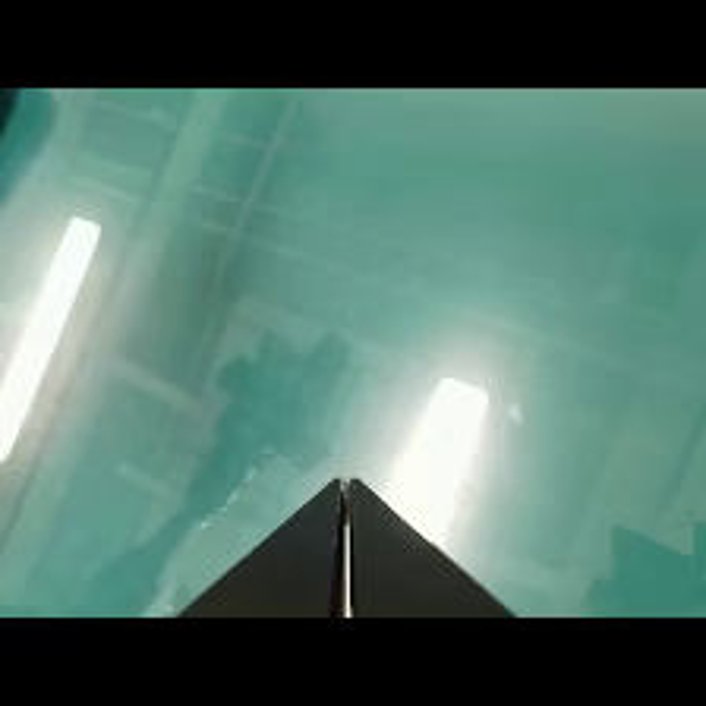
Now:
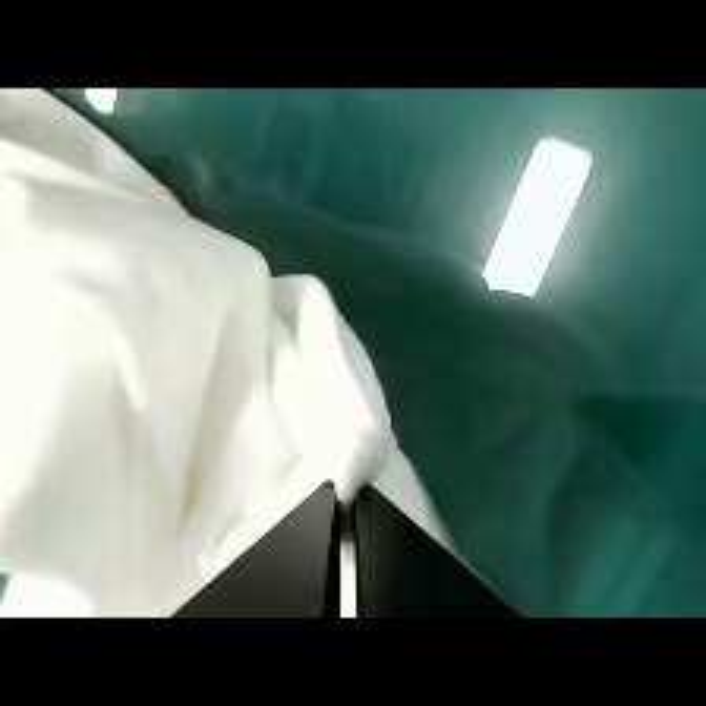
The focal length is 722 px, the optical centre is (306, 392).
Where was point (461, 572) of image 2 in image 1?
on the gripper
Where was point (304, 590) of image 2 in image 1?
on the gripper
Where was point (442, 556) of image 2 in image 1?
on the gripper
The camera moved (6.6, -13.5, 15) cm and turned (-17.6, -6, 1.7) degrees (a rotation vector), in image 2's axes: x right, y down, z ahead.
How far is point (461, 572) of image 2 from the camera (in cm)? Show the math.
Match in image 1: it moves with the camera, so can't triangulate
Estimated depth ≈ 12.1 cm
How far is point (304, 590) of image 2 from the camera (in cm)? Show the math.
Match in image 1: it moves with the camera, so can't triangulate
Estimated depth ≈ 11.3 cm
